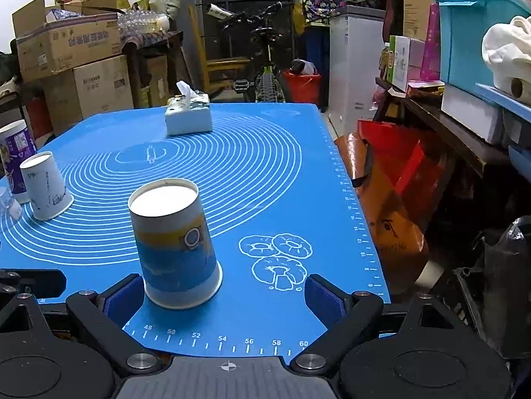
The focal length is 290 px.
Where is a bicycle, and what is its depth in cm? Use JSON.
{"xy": [268, 86], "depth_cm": 87.4}
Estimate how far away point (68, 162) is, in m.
0.50
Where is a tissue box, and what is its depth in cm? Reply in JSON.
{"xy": [183, 119], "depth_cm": 52.9}
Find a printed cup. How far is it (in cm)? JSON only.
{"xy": [181, 270], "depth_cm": 19.9}
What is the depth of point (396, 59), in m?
0.85
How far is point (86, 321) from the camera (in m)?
0.07
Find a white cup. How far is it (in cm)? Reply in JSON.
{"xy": [51, 197], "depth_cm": 32.7}
